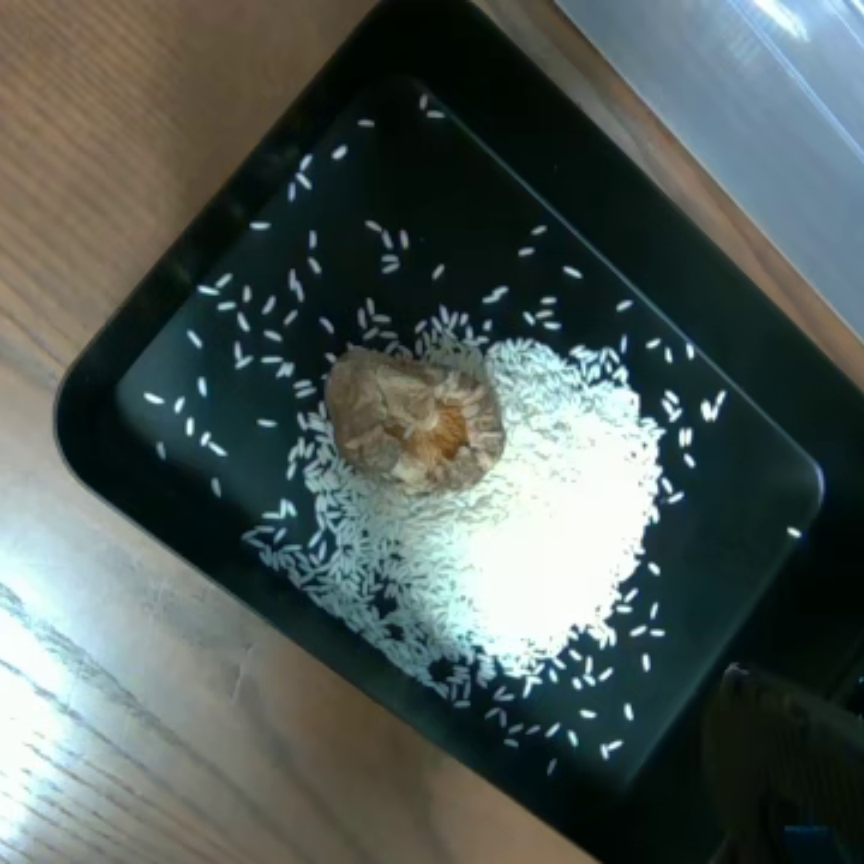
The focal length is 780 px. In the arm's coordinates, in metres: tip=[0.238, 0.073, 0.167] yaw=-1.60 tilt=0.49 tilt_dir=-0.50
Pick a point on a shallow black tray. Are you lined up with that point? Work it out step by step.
Shallow black tray: pixel (771, 598)
Spot straight below the gripper: (216, 520)
Gap right in the image ~ 0.223 m
Gap up in the image ~ -0.037 m
Image right, in the arm's axes = (cos(yaw), sin(yaw)) = (cos(-1.60), sin(-1.60)) = (-0.029, -1.000)
Image up, in the arm's axes = (-sin(yaw), cos(yaw)) = (1.000, -0.029)
Move = gap right * image right + gap up * image up = 0.223 * (-0.029, -1.000) + (-0.037) * (1.000, -0.029) = (-0.043, -0.222) m
Target = tip + move = (0.238, 0.073) + (-0.043, -0.222) = (0.195, -0.149) m
Distance to move = sqrt((-0.043)**2 + (-0.222)**2) = 0.226 m
Lined up (within 0.02 m)? 0.226 >= 0.02, so no
